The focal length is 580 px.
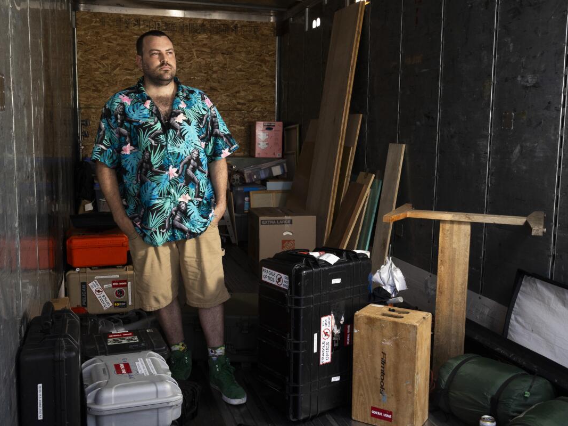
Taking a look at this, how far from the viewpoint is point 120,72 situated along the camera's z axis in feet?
25.0

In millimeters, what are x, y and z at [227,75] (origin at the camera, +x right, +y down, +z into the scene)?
(-780, -1884, 7960)

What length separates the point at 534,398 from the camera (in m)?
2.62

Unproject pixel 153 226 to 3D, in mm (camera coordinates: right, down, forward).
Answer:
(-648, 64, 2870)

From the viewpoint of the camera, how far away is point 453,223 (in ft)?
10.2

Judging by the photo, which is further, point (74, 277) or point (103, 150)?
point (74, 277)

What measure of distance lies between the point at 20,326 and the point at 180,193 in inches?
42.7

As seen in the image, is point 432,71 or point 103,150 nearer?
point 103,150

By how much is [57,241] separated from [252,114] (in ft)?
15.7

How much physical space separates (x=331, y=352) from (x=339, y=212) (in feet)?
8.69

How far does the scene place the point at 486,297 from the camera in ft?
12.1

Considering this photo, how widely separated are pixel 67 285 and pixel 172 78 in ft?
5.97

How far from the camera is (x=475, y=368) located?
2816mm

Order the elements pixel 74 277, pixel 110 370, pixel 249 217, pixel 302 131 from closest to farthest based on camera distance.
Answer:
pixel 110 370 < pixel 74 277 < pixel 249 217 < pixel 302 131

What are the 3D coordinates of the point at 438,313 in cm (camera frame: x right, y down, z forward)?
(83, 54, 315)

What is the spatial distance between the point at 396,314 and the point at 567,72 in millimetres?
1525

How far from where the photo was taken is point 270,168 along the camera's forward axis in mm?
7361

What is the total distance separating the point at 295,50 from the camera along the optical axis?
24.3 feet

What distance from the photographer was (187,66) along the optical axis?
7.77 meters

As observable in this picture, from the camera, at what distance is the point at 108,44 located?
753 cm

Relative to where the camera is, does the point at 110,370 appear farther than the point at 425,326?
No

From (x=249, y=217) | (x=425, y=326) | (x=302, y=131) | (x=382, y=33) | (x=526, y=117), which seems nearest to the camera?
(x=425, y=326)

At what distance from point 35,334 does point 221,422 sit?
1.06 metres
